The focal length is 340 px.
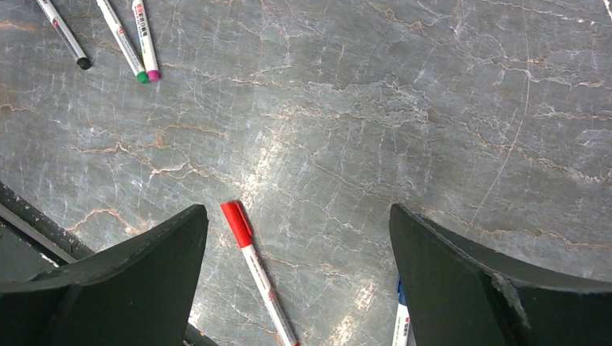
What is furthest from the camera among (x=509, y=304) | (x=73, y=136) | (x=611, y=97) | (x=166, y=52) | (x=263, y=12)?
(x=73, y=136)

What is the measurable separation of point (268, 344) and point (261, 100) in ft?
0.698

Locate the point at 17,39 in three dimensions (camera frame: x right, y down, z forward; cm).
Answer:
(-29.9, -13.9, 34.9)

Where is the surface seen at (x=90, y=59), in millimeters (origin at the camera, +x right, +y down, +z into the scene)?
(-210, -111, 329)

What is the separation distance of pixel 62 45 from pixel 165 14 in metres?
0.122

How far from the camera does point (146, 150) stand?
32.0cm

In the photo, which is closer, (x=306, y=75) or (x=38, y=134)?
(x=306, y=75)

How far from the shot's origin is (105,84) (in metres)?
0.327

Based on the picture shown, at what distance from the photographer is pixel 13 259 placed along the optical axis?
367 mm

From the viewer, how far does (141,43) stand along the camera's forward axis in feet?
0.993

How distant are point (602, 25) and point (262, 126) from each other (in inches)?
9.84

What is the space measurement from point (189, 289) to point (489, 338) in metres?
0.094

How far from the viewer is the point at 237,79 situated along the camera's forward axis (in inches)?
11.56

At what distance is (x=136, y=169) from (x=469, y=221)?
11.56 inches

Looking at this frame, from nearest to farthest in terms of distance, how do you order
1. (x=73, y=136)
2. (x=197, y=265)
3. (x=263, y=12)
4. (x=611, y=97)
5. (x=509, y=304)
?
(x=509, y=304) < (x=197, y=265) < (x=611, y=97) < (x=263, y=12) < (x=73, y=136)

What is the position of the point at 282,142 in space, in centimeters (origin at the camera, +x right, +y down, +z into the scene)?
(-1.9, -2.5, 28.8)

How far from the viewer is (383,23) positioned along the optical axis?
26.2 cm

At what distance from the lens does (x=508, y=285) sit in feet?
0.216

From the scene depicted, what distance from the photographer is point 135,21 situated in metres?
0.314

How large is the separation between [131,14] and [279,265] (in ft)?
0.876

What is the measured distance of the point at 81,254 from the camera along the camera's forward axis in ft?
1.148

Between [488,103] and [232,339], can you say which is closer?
[488,103]

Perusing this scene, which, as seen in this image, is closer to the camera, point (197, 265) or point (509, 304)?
point (509, 304)
